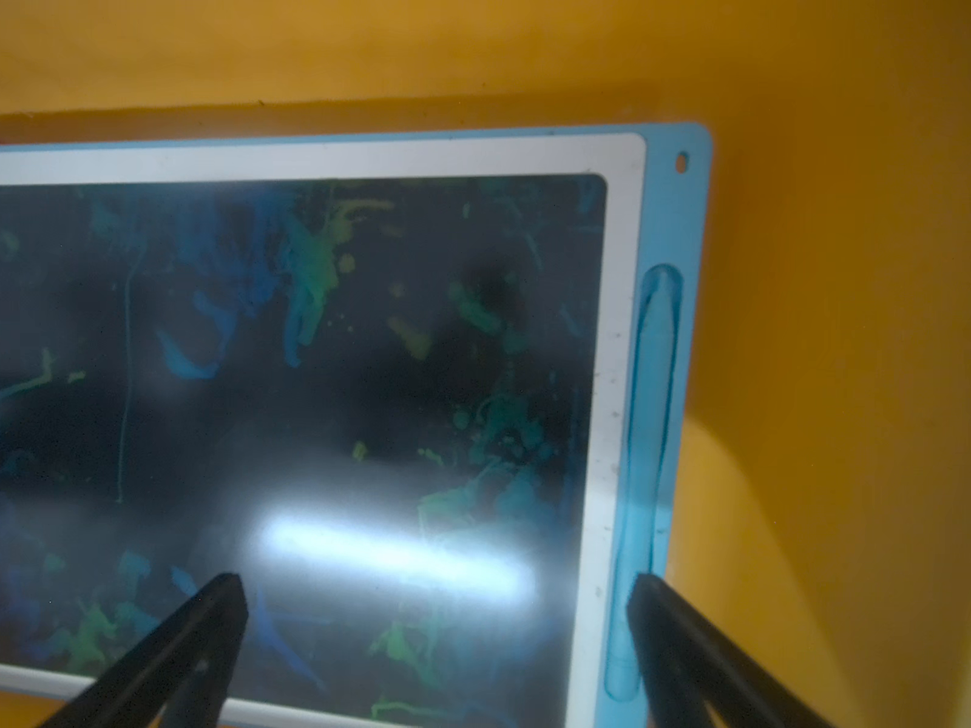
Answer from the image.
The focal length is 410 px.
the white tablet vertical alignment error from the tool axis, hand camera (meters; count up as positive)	0.031
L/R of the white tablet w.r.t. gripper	left
